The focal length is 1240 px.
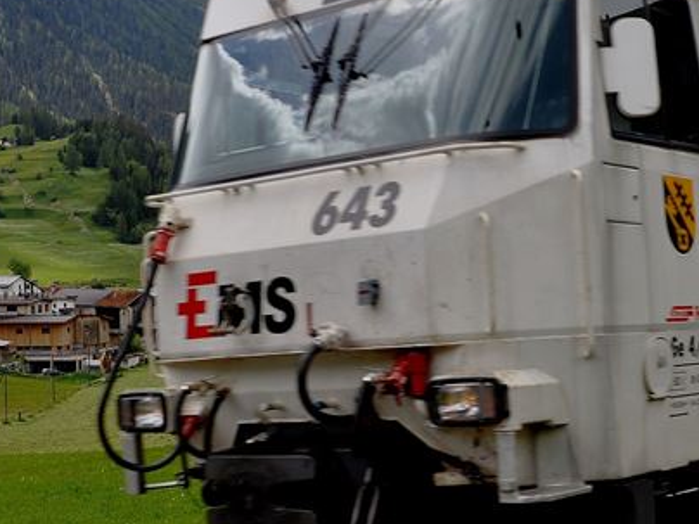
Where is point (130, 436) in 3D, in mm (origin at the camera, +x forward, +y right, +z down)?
(7973, -1390, 1113)

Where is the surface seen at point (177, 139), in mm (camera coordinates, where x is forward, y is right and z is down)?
(8425, -1157, -829)

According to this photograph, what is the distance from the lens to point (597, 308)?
6482 mm

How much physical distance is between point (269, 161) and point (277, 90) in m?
0.50

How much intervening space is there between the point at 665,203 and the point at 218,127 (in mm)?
2855

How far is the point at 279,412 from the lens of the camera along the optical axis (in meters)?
7.16

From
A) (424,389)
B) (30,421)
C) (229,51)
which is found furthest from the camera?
(30,421)

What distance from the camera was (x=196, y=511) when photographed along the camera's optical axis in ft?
47.5

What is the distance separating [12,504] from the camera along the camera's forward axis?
17614mm

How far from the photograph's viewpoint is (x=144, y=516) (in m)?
14.9

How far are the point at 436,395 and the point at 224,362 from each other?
1605 millimetres

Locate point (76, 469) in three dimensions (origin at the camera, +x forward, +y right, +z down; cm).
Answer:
(2228, -483, 369)

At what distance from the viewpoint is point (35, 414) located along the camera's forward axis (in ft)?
131

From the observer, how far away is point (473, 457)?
651 centimetres

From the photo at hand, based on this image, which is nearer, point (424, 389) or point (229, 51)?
point (424, 389)

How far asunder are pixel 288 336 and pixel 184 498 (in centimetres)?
951

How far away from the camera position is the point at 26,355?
63699 millimetres

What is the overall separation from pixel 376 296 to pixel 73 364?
57858 millimetres

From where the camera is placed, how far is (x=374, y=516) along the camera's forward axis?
670 centimetres

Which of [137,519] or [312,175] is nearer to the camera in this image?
[312,175]

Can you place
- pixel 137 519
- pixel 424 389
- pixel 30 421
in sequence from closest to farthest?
1. pixel 424 389
2. pixel 137 519
3. pixel 30 421

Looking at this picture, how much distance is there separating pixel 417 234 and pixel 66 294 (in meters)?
70.4

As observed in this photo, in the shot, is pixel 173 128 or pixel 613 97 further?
pixel 173 128
